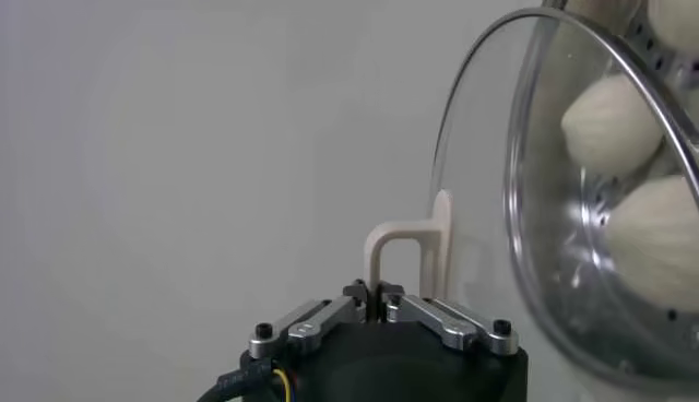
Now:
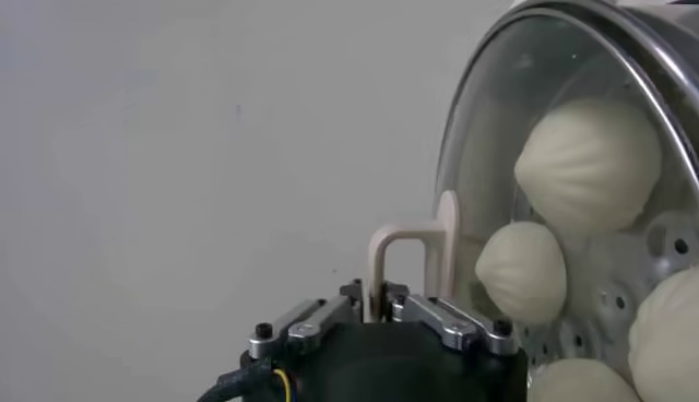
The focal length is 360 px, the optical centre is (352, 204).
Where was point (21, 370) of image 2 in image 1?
[98, 216]
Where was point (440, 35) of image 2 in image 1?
out of view
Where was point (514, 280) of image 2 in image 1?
[611, 117]
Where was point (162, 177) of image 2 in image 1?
[236, 44]
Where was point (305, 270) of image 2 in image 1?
[365, 152]
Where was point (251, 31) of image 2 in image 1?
out of view
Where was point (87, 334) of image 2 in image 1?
[156, 191]
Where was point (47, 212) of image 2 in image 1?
[126, 69]
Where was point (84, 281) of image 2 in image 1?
[156, 140]
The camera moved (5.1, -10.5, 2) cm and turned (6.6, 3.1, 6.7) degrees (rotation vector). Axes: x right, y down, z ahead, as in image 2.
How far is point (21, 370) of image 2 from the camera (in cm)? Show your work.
Match in image 1: (98, 216)
Lens distortion: small
Without the rotation = (98, 216) rotated by (-6.6, -3.1, -6.7) degrees = (69, 292)
Disparity in y = 292 - 370 = -78 px
Pixels from centre = 292 - 204 = 88 px
Depth = (focal length · move down - pixels from centre · move ahead) / disparity = (360 · (-10.5) - 88 · 2) / (-78) = (-3780 - 176) / (-78) = -3956 / (-78) = 50.7 cm
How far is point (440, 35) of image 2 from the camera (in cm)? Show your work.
Match in image 1: out of view, so can't triangulate
Estimated depth ≈ 47.1 cm
